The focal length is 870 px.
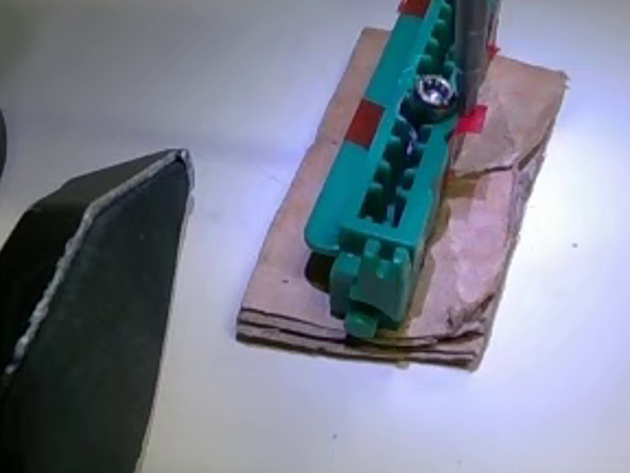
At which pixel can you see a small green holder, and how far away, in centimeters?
(407,152), 9.7 centimeters

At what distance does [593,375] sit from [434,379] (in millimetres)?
18

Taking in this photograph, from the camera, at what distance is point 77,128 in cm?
12.1

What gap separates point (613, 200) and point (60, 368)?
0.234ft

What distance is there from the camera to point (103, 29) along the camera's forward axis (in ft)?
0.432

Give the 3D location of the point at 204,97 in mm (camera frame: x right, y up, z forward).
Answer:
(-16, 20, 123)

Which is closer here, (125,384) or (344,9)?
(125,384)

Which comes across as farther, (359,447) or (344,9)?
(344,9)

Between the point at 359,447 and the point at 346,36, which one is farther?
the point at 346,36

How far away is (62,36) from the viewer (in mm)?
131

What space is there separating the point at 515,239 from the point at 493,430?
2.4 cm

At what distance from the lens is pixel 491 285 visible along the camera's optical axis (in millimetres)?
98

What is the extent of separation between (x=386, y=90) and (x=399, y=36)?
0.035 feet

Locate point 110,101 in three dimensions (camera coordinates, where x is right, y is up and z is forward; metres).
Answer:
(-0.029, 0.019, 0.124)

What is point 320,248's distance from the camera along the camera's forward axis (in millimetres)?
91

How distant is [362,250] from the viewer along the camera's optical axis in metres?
0.089

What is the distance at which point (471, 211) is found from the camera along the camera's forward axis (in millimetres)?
103

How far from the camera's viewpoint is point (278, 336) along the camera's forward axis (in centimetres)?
10.1
